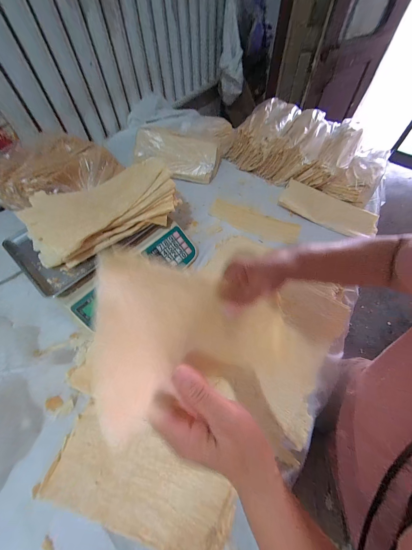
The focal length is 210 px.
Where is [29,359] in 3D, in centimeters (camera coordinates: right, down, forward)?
(-35.7, 17.1, 41.7)

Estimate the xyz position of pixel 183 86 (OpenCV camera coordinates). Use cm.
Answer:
(-12.8, -106.5, 116.7)

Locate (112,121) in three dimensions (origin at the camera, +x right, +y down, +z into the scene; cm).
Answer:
(-42.0, -68.9, 92.7)

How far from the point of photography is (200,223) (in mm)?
640

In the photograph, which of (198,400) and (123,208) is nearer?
(198,400)

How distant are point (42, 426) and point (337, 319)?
606mm

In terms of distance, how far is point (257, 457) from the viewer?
16.5 cm

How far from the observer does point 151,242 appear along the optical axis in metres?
0.495

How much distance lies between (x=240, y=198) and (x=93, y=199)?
0.458 metres

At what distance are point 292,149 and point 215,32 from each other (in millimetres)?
935

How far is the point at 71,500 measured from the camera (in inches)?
12.24

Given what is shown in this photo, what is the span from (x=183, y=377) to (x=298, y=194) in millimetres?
660

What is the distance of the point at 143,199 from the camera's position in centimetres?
45.4

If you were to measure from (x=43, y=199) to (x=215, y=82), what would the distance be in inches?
51.57

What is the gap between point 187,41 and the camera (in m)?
1.030

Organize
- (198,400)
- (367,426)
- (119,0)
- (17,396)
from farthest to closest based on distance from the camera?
(119,0)
(17,396)
(367,426)
(198,400)

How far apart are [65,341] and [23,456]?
19.2 centimetres

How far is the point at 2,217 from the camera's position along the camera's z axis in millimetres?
671

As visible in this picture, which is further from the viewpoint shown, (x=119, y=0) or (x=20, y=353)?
(x=119, y=0)

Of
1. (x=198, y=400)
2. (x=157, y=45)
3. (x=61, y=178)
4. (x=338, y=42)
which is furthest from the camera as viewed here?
(x=338, y=42)

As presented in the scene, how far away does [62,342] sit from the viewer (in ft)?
1.476

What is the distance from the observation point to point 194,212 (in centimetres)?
67.3

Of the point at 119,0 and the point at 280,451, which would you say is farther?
the point at 119,0
